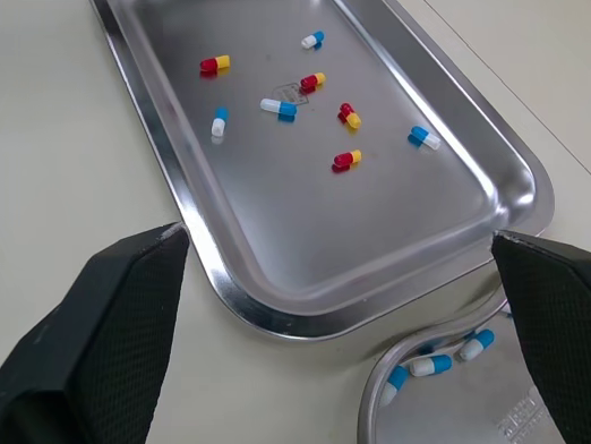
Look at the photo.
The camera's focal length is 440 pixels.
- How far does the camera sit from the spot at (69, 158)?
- 241 mm
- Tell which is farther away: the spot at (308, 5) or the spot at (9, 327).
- the spot at (308, 5)
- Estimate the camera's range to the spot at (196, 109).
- 272 mm
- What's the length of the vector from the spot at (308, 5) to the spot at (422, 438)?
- 312 mm
